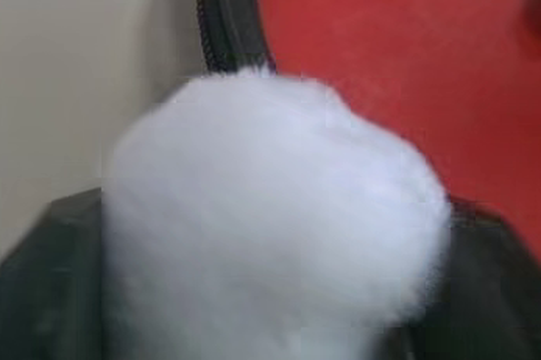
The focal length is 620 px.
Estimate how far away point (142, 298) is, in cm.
8.0
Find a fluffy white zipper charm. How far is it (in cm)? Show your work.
Location: (275, 226)
Edge pixels: (108, 265), (425, 303)
Apparent span = √((425 - 108)² + (303 - 265)²) = 319 px
True span ≈ 4.1 cm
Distance = focal length · true span / apparent span = 620 · 4.1 / 319 = 8.0 cm
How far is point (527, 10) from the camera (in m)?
0.129
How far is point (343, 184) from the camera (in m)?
0.076
